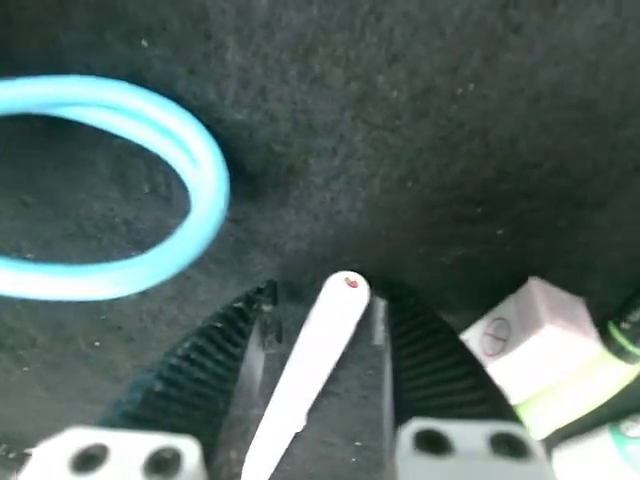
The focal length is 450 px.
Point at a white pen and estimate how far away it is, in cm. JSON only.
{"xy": [305, 375], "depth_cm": 14.1}
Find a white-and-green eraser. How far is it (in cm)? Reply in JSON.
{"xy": [540, 345], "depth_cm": 10.2}
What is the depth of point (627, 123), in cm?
8.1
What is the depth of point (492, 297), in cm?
11.2
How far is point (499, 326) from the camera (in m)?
0.11
